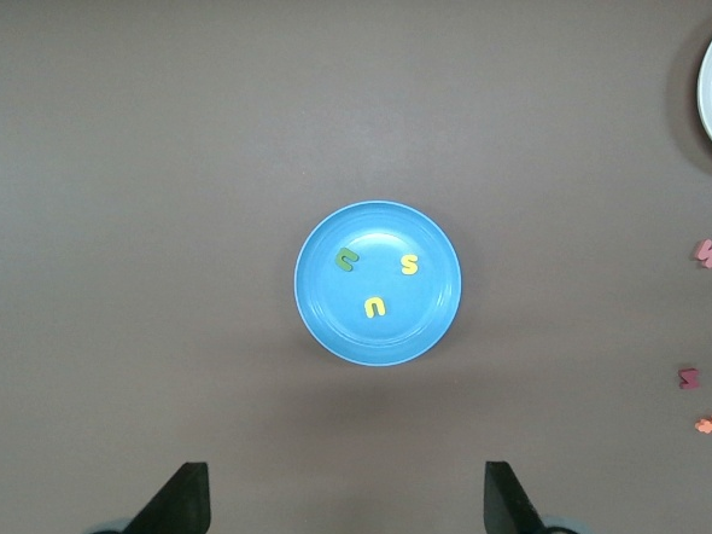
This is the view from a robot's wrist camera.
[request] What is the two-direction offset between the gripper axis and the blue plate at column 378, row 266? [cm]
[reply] Right: 1.0 cm, then up: 6.1 cm
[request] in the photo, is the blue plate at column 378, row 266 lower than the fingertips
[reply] No
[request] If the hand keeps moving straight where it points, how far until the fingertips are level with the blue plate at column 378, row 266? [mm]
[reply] 410 mm
